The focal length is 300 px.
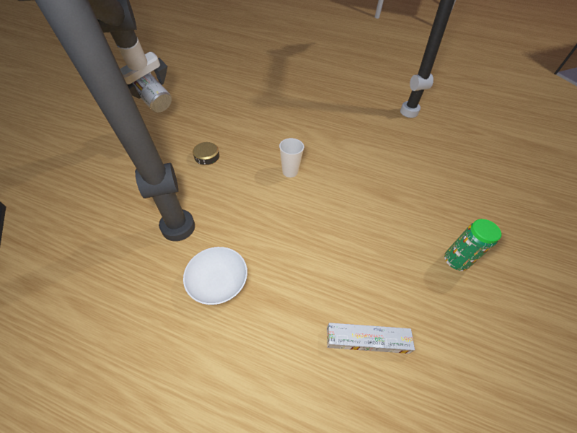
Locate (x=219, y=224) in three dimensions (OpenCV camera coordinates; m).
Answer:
(-0.198, 0.024, 0.865)

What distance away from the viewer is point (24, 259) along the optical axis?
776 millimetres

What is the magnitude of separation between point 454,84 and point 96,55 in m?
1.472

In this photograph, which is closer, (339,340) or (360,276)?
(339,340)

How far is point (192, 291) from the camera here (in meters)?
0.715

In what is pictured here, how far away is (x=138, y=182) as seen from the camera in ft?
2.149

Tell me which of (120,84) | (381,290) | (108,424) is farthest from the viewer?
(381,290)

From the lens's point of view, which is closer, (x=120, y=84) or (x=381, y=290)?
(x=120, y=84)

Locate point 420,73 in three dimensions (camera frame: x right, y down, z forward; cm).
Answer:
(48.2, -51.9, 109.5)

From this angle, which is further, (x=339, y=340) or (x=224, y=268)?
(x=224, y=268)

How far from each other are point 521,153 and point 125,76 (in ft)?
4.392

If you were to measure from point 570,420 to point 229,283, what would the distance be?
0.772m

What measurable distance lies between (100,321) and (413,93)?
1245mm

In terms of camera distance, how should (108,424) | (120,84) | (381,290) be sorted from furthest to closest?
(381,290)
(108,424)
(120,84)

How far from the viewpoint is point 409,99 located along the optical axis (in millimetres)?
1184

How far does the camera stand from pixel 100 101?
0.456m

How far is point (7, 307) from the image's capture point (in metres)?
0.701

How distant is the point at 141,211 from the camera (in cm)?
88.2

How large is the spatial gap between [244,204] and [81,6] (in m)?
0.609

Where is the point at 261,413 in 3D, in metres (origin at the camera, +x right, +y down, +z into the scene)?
(-0.054, 0.391, 0.596)

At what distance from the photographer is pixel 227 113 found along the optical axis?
118.5 centimetres

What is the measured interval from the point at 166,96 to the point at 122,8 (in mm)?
271

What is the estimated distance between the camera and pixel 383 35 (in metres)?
1.678
